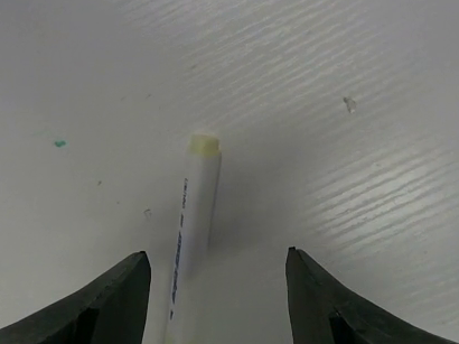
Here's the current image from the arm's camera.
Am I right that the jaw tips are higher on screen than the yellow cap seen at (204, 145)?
no
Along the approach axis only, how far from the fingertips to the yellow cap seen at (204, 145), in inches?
2.0
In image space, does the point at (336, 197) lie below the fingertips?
no
